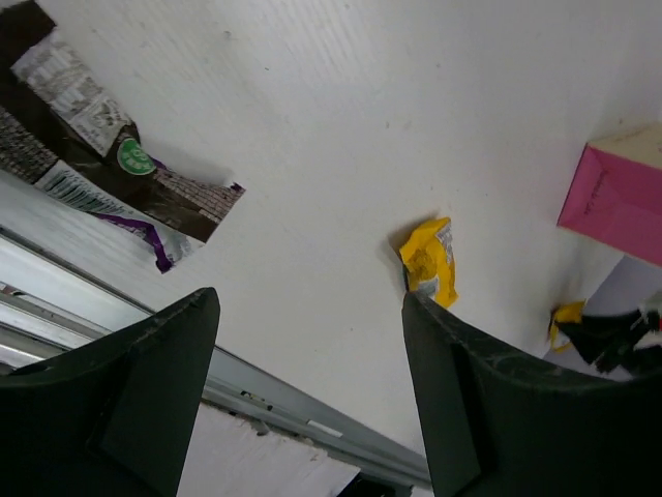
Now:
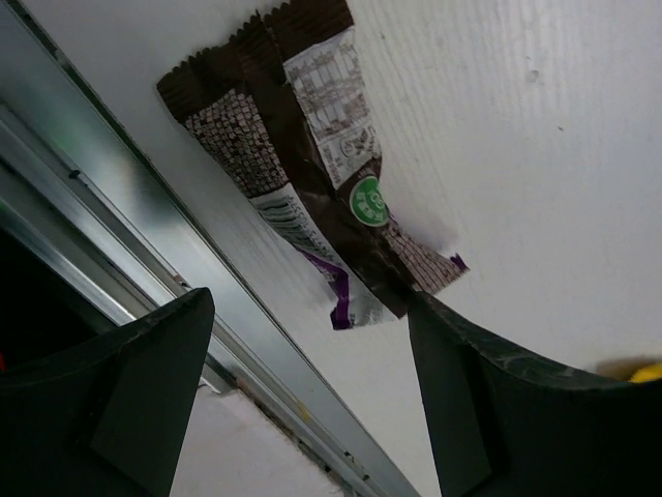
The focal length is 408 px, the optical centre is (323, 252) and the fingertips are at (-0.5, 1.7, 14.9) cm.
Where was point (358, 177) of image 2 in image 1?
[118, 142]
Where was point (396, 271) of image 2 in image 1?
[179, 204]
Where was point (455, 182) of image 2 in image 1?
[207, 128]
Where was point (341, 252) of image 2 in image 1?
[128, 201]
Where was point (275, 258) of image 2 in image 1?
[87, 234]
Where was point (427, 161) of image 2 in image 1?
[177, 117]
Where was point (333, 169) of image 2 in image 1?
[93, 140]
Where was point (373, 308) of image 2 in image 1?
[181, 241]
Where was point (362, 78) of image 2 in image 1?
[85, 64]
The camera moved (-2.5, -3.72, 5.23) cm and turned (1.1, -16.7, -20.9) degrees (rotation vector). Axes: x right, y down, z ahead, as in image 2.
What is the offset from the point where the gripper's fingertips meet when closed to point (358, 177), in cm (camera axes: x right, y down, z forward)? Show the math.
Same point in image 1: (118, 142)
Lens distortion: small
With the camera's turn undone = (118, 142) rotated by (-1.1, 16.7, 20.9) degrees = (295, 119)
Disparity in x = 295 - 358 = -63 px
Pixels from centre = 295 - 323 = -28 px
Depth = (focal length · move right - pixels from centre · move ahead) / disparity = (408 · (-2.5) - (-28) · 5.23) / (-63) = (-1020 - (-146.44)) / (-63) = -873.56 / (-63) = 13.9 cm
Right of the camera = (x - centre x) · depth / focal length = (358 - 323) · 13.9 / 408 = 1.2 cm
Down from the camera = (y - centre y) · depth / focal length = (177 - 252) · 13.9 / 408 = -2.6 cm
From the fingertips = (right, down, depth) - fingertips = (1.2, -2.6, 13.9) - (-0.5, 1.7, 14.9) = (1.7, -4.3, -1.0) cm
Is that point where the fingertips would close? no
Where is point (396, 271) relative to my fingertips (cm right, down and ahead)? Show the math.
Same point in image 1: (179, 204)
Lens distortion: small
With the camera's turn undone = (179, 204) rotated by (-1.1, 16.7, 20.9) degrees = (325, 189)
Disparity in y = 189 - 271 = -82 px
Pixels from centre = 189 - 252 = -63 px
Depth = (focal length · move down - pixels from centre · move ahead) / disparity = (408 · (-3.72) - (-63) · 5.23) / (-82) = (-1517.76 - (-329.49)) / (-82) = -1188.27 / (-82) = 14.5 cm
Right of the camera = (x - centre x) · depth / focal length = (396 - 323) · 14.5 / 408 = 2.6 cm
Down from the camera = (y - centre y) · depth / focal length = (271 - 252) · 14.5 / 408 = 0.7 cm
From the fingertips = (right, down, depth) - fingertips = (2.6, 0.7, 14.5) - (-0.5, 1.7, 14.9) = (3.1, -1.0, -0.4) cm
Is that point where the fingertips would close? maybe
